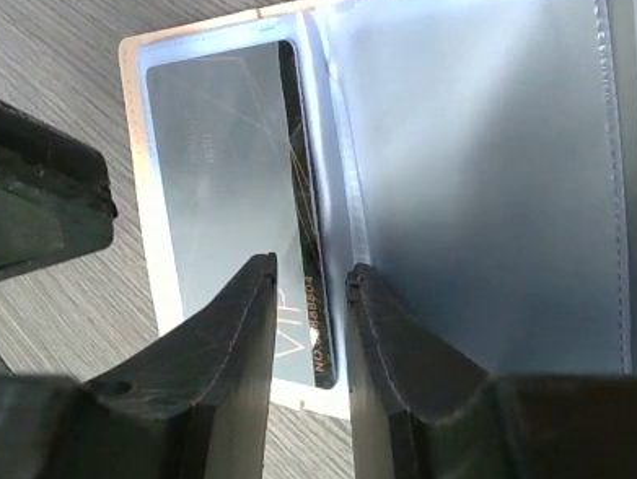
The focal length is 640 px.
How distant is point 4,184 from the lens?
13.5 centimetres

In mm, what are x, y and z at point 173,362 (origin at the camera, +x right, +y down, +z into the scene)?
(-19, 16, 86)

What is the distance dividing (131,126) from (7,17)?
83 millimetres

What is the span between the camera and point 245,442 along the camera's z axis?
96 mm

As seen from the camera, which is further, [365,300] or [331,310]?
[331,310]

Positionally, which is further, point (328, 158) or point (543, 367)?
point (328, 158)

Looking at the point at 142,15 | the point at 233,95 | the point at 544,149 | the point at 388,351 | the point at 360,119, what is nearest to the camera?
the point at 388,351

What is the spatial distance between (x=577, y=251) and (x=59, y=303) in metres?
0.21

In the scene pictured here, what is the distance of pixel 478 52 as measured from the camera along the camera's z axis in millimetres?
115

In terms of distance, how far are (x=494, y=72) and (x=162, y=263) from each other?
121 mm

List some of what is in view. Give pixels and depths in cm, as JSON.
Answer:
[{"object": "card", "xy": [212, 165], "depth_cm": 17.1}]

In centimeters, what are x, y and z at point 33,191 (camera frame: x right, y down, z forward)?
(-6.2, -1.1, 13.9)

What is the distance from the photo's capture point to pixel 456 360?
88 mm

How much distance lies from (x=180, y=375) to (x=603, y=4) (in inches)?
3.36

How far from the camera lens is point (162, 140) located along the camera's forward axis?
182mm

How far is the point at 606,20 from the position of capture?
0.327 ft

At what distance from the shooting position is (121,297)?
22.6 cm

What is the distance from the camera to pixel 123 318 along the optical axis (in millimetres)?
229
